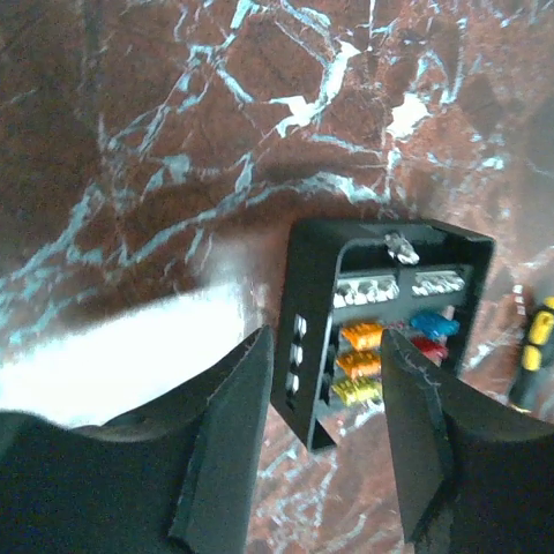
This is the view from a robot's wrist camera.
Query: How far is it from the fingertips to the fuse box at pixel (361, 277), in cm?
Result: 3.2 centimeters
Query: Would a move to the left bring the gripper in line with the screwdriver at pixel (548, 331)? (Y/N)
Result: N
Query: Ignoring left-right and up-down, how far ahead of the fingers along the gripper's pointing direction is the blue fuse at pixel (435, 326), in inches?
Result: 1.0 inches
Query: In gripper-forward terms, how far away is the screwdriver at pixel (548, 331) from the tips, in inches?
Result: 2.9 inches
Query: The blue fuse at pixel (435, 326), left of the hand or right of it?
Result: Right
